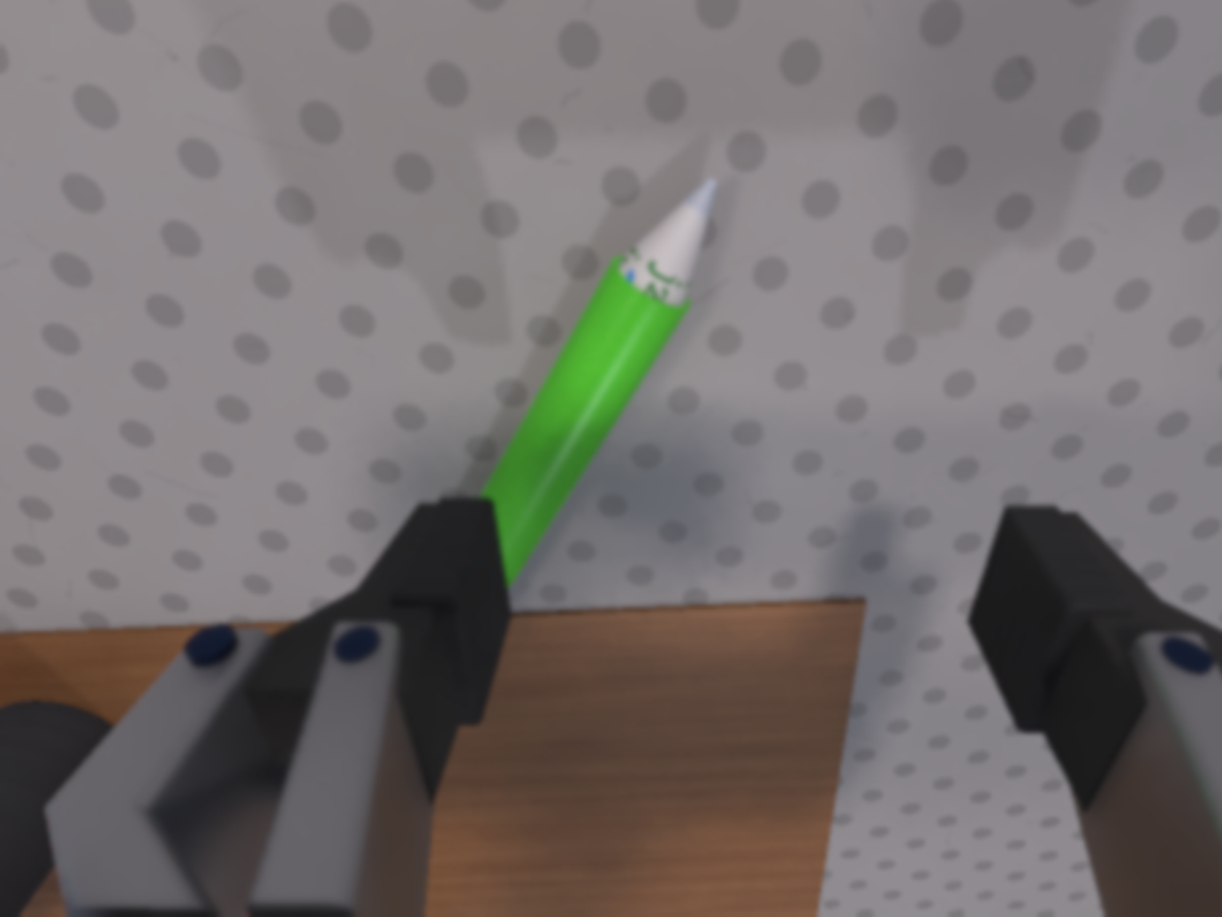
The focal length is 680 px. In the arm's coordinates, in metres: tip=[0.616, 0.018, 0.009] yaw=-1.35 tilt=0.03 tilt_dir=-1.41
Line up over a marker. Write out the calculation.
Marker: pixel (595, 377)
Where the gripper would land: (721, 418)
Offset right in the image ≈ -0.024 m
Offset up in the image ≈ 0.018 m
Image right, in the arm's axes = (cos(yaw), sin(yaw)) = (cos(-1.35), sin(-1.35)) = (0.219, -0.976)
Image up, in the arm's axes = (-sin(yaw), cos(yaw)) = (0.976, 0.219)
Move = offset right × image right + offset up × image up = -0.024 × (0.219, -0.976) + 0.018 × (0.976, 0.219) = (0.012, 0.027) m
Target = tip + move = (0.616, 0.018) + (0.012, 0.027) = (0.628, 0.045) m
Distance to move = √(0.012² + 0.027²) = 0.030 m
Lined up before moving (within 0.02 m)? 0.030 ≥ 0.02, so no
